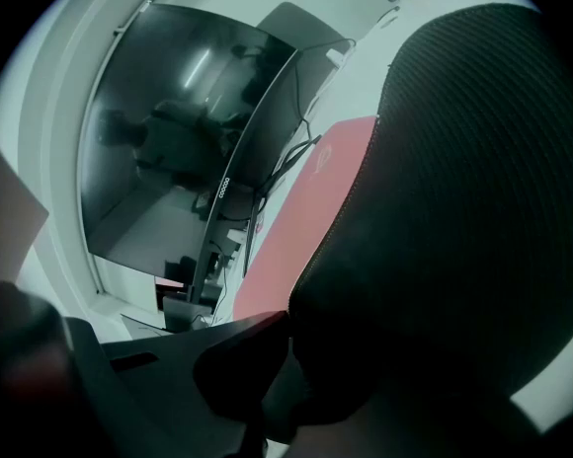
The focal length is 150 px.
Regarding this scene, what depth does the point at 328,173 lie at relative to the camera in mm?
175

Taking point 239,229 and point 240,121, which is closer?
point 240,121

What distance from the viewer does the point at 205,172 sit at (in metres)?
0.262

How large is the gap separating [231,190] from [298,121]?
25.4cm

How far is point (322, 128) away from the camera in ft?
0.809

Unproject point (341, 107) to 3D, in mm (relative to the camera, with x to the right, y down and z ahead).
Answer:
(94, -214, 215)

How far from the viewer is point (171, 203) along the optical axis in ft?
0.885

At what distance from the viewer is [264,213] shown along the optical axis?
37.3 centimetres

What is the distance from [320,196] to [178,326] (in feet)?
3.267

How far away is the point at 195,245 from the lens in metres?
0.329

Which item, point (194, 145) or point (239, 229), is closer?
point (194, 145)

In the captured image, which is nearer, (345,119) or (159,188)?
(345,119)

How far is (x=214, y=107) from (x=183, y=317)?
886 millimetres

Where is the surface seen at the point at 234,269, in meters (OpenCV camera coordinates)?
(-0.177, 0.138, 0.485)

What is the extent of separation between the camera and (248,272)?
320mm

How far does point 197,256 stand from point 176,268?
0.081 metres

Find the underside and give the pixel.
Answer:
(465,209)

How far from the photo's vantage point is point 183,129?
0.214 metres
